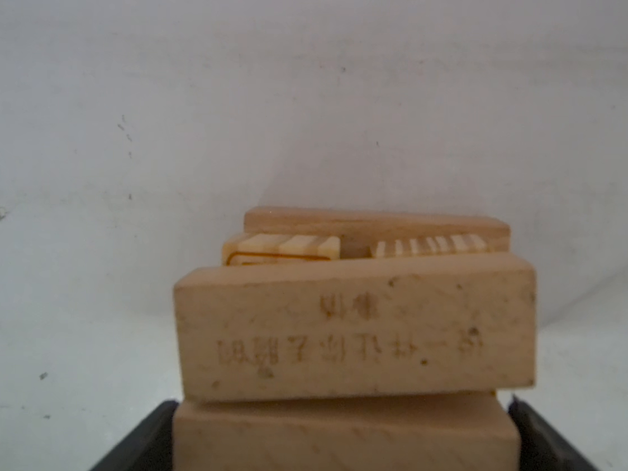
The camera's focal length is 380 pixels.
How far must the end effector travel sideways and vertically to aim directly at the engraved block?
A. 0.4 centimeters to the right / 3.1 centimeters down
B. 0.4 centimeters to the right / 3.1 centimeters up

B.

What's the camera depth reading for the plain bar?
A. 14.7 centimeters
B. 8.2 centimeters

B.

